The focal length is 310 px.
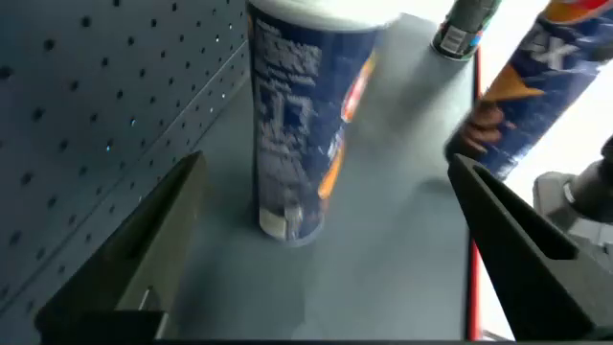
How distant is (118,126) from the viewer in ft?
0.721

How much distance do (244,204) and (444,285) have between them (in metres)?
0.183

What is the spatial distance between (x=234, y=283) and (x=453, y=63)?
1.387 ft

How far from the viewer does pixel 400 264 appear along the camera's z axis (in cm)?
26.5

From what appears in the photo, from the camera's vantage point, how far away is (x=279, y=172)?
193 millimetres

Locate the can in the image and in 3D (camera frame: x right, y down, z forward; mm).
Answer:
(301, 125), at (-2, -27, 159)

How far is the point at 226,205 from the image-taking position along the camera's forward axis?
0.285 meters

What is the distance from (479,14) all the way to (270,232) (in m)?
0.403

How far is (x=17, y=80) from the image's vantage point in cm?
15.1

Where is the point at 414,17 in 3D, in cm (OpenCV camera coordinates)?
(18.5, -27.6, 53.5)

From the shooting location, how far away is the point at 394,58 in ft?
1.474

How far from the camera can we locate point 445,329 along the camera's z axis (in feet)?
0.776

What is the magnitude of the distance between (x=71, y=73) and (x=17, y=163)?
0.056m

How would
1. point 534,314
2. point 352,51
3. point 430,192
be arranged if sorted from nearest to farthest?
1. point 534,314
2. point 352,51
3. point 430,192

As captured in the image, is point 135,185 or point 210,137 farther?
point 210,137

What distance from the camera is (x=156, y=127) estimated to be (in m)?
0.258

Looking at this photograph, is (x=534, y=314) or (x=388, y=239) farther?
(x=388, y=239)

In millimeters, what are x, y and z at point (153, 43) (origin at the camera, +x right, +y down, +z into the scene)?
(-109, -97, 225)
